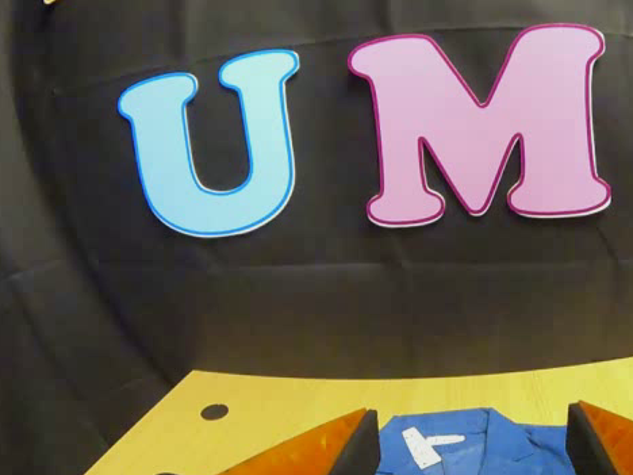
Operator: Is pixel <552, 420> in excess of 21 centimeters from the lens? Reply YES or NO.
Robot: YES.
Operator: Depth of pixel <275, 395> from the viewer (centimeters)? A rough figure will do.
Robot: 75
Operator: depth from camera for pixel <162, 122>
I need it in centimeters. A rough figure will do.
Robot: 68
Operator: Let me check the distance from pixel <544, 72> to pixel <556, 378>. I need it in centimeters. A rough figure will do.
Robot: 54
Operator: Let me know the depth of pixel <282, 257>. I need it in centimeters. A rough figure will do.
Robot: 70
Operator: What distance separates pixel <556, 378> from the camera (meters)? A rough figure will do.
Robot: 0.59
